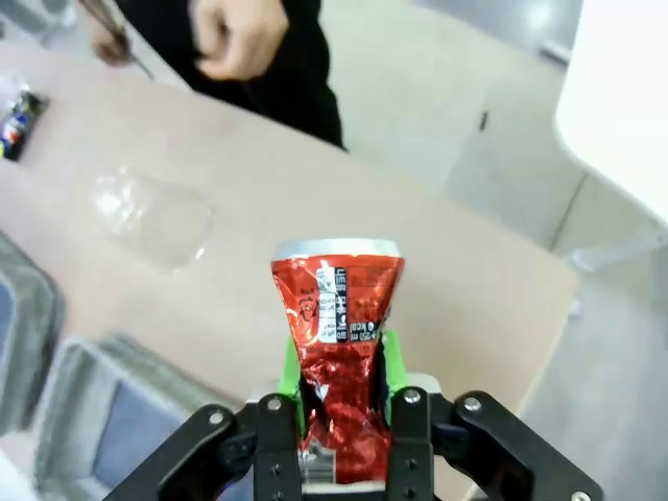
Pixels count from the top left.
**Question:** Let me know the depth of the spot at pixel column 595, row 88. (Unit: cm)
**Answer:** Close to 35.0 cm.

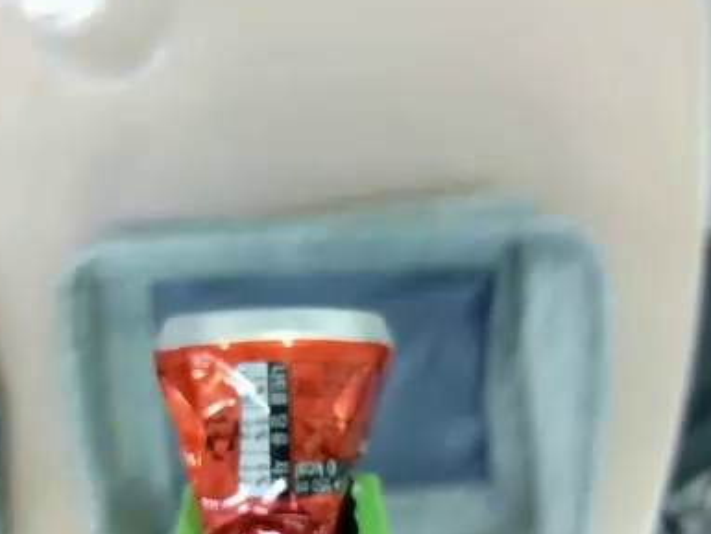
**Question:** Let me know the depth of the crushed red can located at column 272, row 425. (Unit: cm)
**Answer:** Close to 12.7 cm.

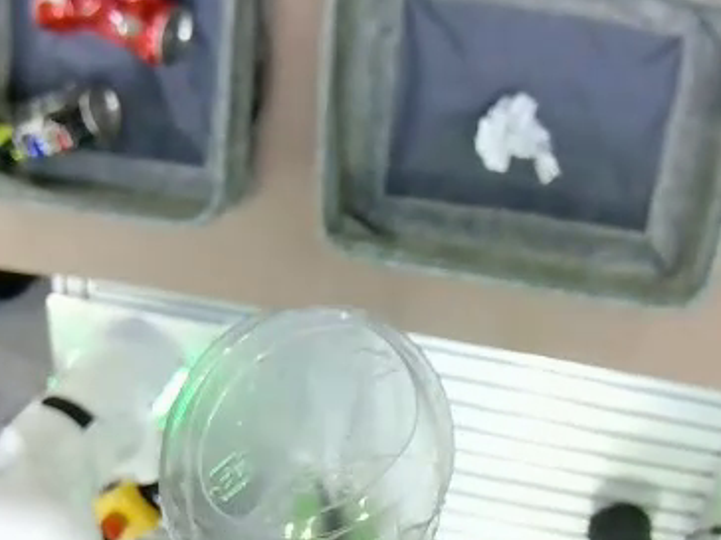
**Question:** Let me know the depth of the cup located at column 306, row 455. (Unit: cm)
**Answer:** Close to 10.8 cm.

